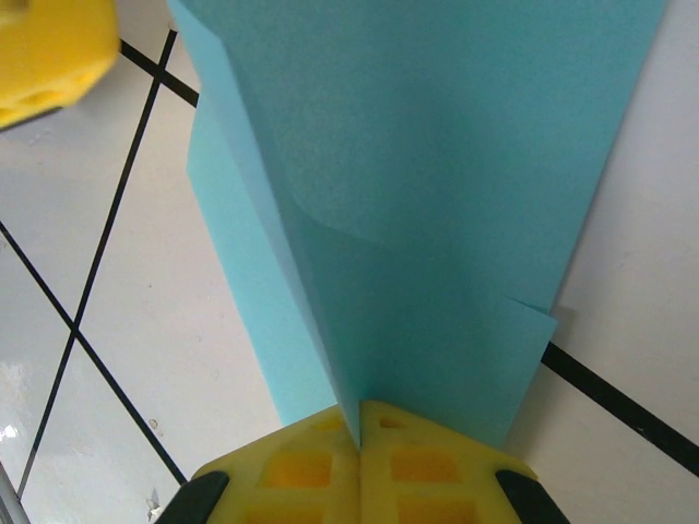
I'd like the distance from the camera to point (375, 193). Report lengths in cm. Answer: It's 8.9 cm away.
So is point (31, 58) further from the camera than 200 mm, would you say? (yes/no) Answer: No
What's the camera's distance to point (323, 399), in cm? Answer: 10.1 cm.
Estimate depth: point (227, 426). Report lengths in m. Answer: It's 0.120 m away.
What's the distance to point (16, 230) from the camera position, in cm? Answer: Roughly 18.4 cm from the viewpoint.
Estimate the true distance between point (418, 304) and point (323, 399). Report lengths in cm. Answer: About 3.4 cm apart.
